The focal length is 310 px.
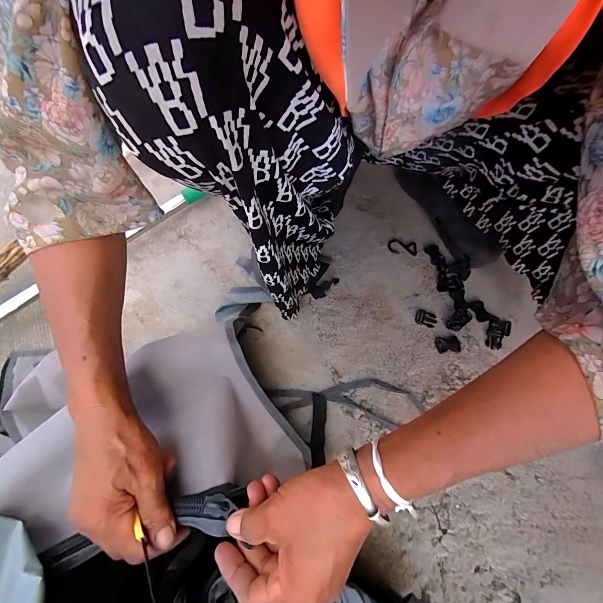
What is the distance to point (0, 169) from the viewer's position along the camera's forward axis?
70.3cm

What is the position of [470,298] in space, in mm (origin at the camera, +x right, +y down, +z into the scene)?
(289, -6, 532)

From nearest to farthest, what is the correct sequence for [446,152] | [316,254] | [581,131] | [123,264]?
[581,131] < [123,264] < [446,152] < [316,254]

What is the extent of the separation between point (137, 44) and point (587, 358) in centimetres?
28.8

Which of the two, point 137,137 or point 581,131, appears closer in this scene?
point 137,137

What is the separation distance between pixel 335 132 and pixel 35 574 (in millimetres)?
402

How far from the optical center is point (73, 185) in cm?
23.8

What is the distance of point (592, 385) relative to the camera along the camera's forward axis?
7.21 inches

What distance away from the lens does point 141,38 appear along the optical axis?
0.13 m

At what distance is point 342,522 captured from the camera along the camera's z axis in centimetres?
19.5

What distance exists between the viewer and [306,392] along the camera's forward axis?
481mm

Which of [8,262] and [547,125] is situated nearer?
[547,125]

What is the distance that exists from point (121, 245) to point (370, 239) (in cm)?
40.7

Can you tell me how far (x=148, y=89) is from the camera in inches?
5.73

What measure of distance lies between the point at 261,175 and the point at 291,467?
0.32 meters

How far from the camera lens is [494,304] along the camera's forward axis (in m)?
0.54

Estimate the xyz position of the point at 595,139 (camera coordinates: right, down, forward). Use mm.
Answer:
(189, -104, 200)

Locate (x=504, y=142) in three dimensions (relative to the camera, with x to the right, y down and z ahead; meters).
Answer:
(0.200, -0.157, 0.306)

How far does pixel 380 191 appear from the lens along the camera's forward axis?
60.9cm

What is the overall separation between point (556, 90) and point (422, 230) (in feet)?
1.04

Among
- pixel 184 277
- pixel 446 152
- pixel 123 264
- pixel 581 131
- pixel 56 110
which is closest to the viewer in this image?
pixel 56 110

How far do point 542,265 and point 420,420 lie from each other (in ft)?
1.11
